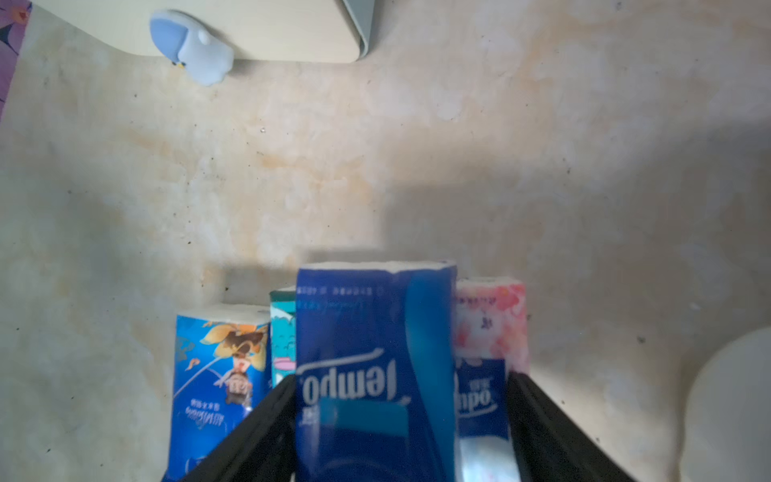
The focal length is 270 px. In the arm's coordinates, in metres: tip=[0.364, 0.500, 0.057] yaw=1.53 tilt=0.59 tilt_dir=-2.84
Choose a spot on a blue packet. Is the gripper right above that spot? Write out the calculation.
Blue packet: pixel (376, 410)
Going straight down, the gripper lands at: (395, 390)
Gap right in the image ~ 0.001 m
Gap up in the image ~ 0.006 m, after correcting for the viewing angle (in raw pixels, the point is below the landing spot)
Image right, in the arm's axes = (cos(yaw), sin(yaw)) = (cos(1.53), sin(1.53)) = (0.041, 0.999)
Image up, in the arm's axes = (-sin(yaw), cos(yaw)) = (-0.999, 0.041)
Move = gap right * image right + gap up * image up = 0.001 * (0.041, 0.999) + 0.006 * (-0.999, 0.041) = (-0.006, 0.001) m
New position = tip + move = (0.364, 0.500) + (-0.006, 0.001) = (0.358, 0.501) m
Distance to move = sqrt((-0.006)**2 + 0.001**2) = 0.006 m
Lined up (within 0.02 m)? 0.006 < 0.02, so yes
